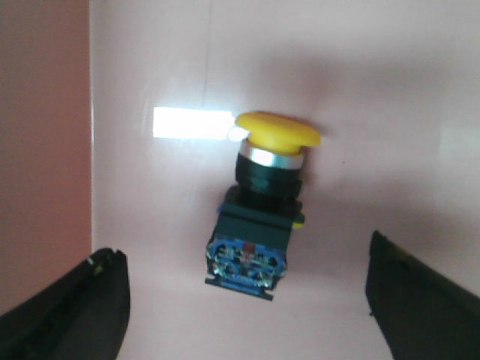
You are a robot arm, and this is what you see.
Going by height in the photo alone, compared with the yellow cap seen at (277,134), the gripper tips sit lower.
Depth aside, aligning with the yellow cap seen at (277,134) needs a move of 0.5 inches to the right and 1.3 inches up.
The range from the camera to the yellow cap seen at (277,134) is 5.9 inches.
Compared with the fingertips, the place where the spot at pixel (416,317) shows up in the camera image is lower.
